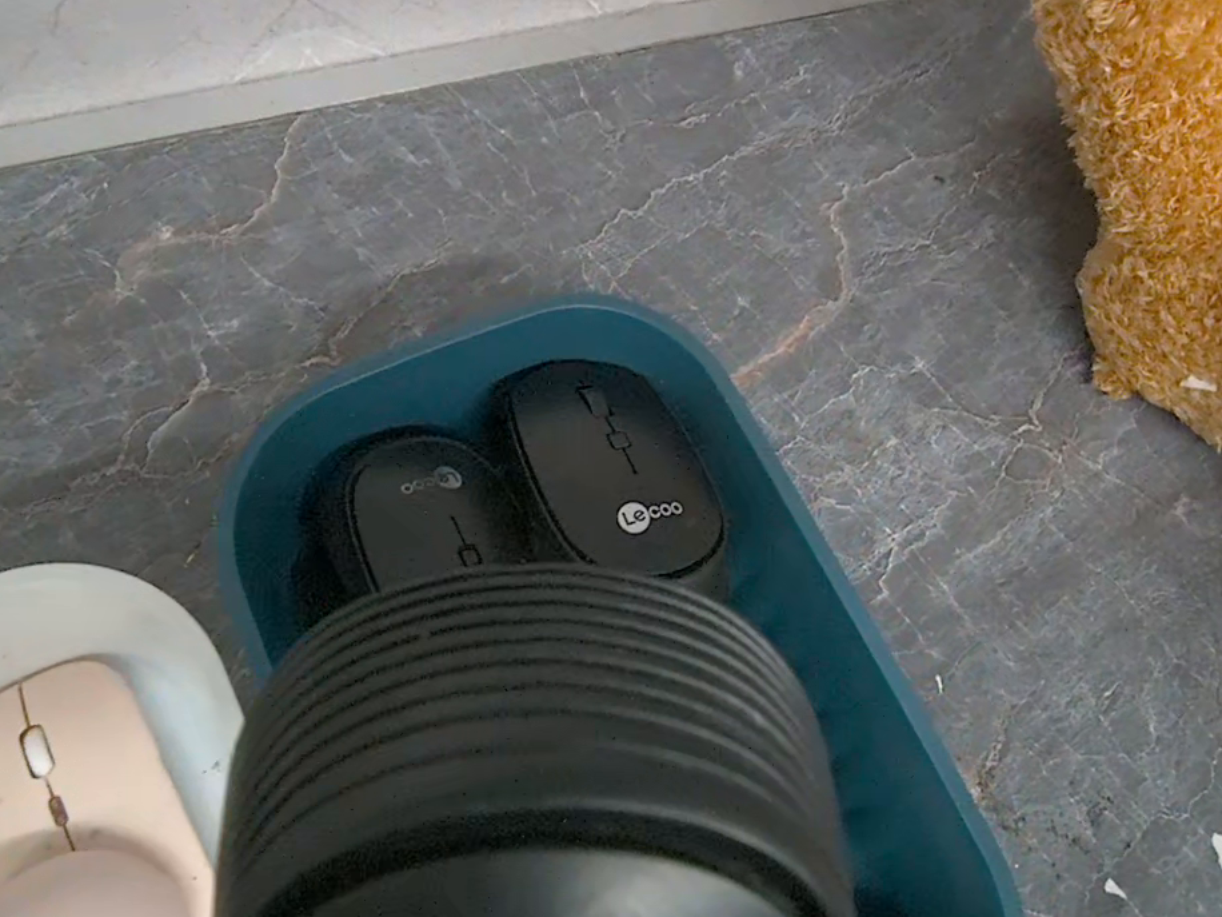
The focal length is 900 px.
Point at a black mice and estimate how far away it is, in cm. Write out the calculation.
Position in the image: (608, 467)
Edge pixels: (542, 524), (696, 450)
Span in pixels = √((696 - 542)² + (524 - 450)²) = 171 px
True span ≈ 5.5 cm
Depth = focal length · true span / span in pixels = 900 · 5.5 / 171 = 28.9 cm
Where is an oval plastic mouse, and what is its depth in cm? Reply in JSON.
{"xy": [539, 864], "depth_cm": 6.7}
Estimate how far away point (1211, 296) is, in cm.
32.2
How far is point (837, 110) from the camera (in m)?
0.423
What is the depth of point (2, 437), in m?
0.315
